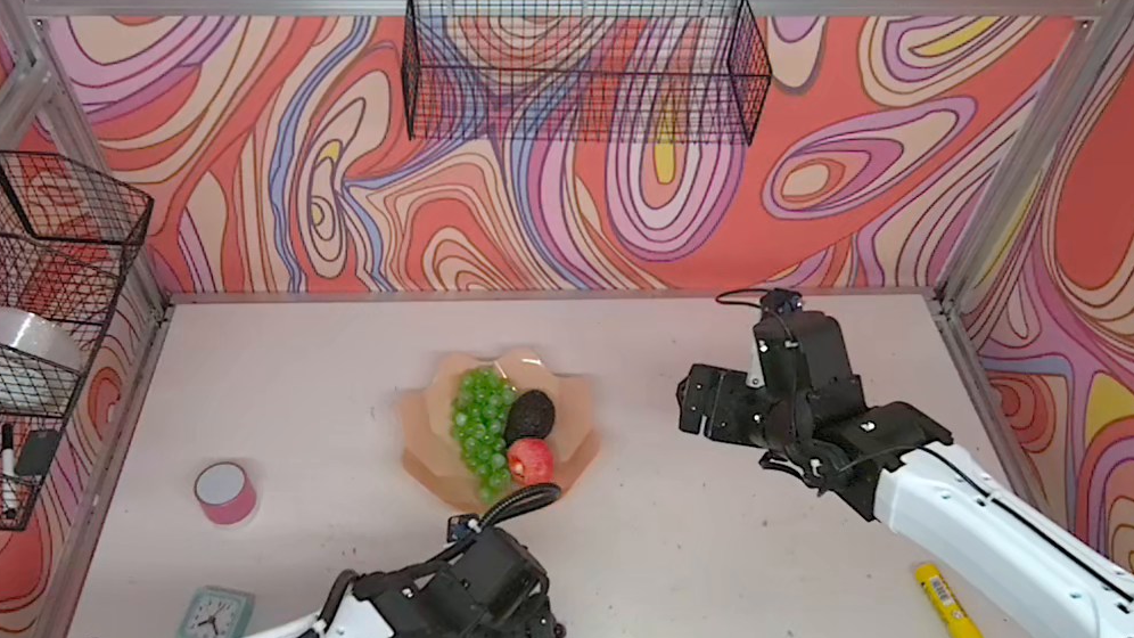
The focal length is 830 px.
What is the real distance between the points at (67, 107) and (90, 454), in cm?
43.3
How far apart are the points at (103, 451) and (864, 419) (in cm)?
94.7
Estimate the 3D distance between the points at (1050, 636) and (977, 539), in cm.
6.5
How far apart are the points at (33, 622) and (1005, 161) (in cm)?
134.6
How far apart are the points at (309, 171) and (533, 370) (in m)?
0.40
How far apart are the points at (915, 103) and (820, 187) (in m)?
0.15
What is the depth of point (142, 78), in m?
1.00
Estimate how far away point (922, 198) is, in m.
1.17
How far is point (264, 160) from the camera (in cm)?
109.9
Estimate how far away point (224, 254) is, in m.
1.21
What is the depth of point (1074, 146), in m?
1.02
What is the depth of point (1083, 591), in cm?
47.4
